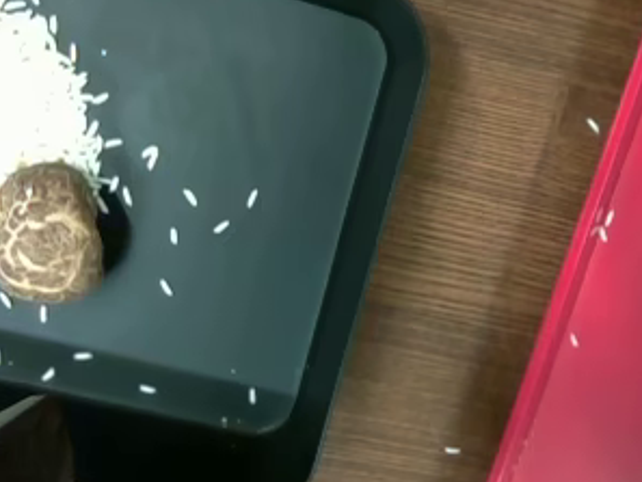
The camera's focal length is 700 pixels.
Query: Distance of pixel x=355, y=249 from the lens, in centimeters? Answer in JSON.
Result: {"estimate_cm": 26.4}
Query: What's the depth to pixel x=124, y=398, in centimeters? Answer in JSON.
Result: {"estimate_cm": 28.3}
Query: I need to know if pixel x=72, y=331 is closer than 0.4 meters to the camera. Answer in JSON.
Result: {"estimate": true}
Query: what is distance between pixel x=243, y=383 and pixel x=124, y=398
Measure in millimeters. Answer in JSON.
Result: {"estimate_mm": 45}
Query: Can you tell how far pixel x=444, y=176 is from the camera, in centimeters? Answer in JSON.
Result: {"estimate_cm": 26.5}
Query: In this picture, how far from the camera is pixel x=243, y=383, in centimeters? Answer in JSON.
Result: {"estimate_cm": 28.2}
